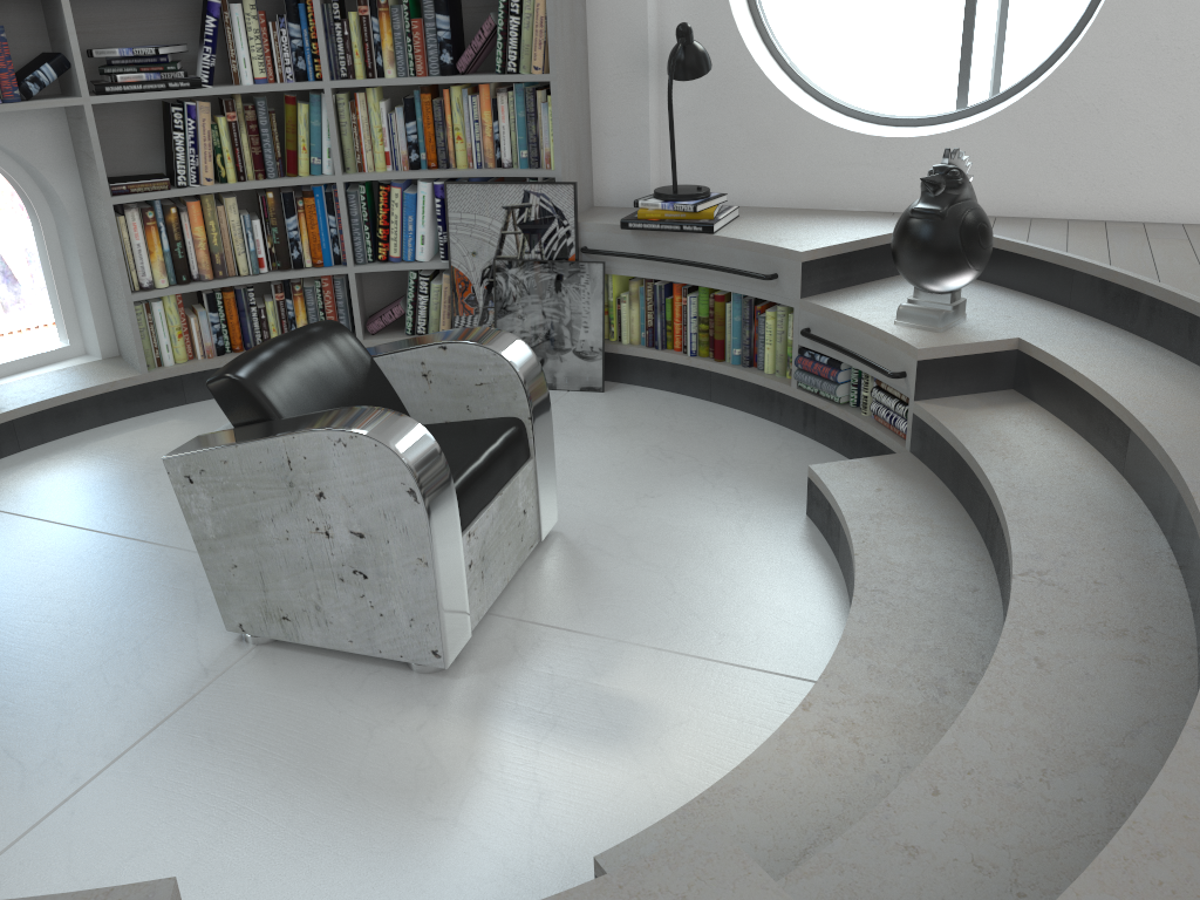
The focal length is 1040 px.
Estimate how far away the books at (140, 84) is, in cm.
417.7
